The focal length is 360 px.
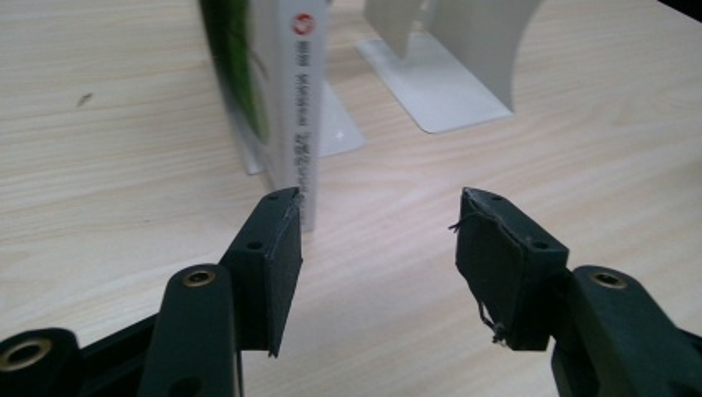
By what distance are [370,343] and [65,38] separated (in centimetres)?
33.9

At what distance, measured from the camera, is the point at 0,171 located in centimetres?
20.6

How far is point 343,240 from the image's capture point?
201 mm

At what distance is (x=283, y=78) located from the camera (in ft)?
0.397

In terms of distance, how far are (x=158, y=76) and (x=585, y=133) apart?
34.0 centimetres

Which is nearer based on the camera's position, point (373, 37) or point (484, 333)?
point (484, 333)

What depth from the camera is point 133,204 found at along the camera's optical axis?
0.202 metres

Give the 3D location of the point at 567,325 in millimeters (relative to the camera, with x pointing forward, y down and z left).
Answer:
(68, 24, -41)

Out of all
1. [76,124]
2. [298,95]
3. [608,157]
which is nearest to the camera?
[298,95]

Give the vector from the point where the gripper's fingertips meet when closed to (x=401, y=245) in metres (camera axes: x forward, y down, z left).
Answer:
(0.090, 0.019, -0.019)

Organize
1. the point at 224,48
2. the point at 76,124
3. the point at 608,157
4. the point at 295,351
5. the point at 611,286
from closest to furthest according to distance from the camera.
the point at 611,286, the point at 295,351, the point at 224,48, the point at 76,124, the point at 608,157

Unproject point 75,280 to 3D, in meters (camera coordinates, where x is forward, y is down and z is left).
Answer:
(0.172, 0.039, 0.133)

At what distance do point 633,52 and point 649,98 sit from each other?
9.1 centimetres

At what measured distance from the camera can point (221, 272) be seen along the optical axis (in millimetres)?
71

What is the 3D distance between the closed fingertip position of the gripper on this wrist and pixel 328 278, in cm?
8.3

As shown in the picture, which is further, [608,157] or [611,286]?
[608,157]

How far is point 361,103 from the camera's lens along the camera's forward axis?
28.0 centimetres

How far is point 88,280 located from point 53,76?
0.595ft

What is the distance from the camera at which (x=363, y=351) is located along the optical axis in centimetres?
16.6

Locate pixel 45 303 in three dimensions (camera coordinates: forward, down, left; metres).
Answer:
(0.164, 0.048, 0.141)

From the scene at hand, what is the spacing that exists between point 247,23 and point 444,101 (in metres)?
0.193

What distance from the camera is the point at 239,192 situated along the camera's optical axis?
0.703 ft

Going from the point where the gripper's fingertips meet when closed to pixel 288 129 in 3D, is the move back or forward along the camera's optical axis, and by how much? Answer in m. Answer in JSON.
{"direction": "forward", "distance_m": 0.025}

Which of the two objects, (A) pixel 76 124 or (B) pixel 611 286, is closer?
(B) pixel 611 286

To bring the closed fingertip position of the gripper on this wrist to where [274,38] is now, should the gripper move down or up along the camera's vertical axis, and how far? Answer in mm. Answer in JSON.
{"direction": "up", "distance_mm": 58}

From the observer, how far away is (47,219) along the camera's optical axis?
19.0cm

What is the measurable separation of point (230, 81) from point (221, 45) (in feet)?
0.074
